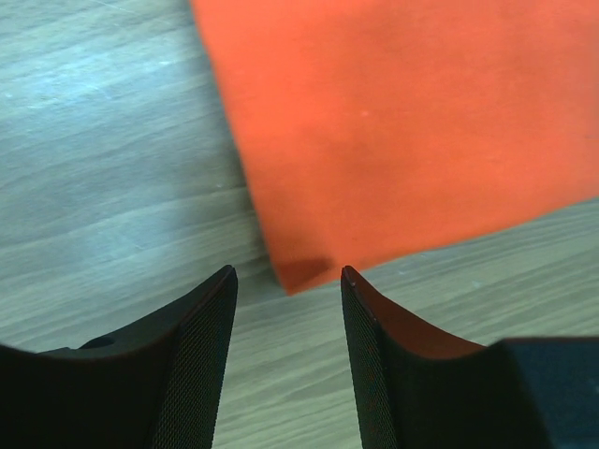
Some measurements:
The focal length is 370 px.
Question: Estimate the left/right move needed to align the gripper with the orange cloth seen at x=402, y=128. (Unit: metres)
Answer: Right by 0.047 m.

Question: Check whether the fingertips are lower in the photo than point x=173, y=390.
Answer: No.

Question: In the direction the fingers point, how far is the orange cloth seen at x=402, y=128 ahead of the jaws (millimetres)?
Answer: 44 mm.

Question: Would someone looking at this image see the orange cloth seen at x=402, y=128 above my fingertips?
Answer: Yes.

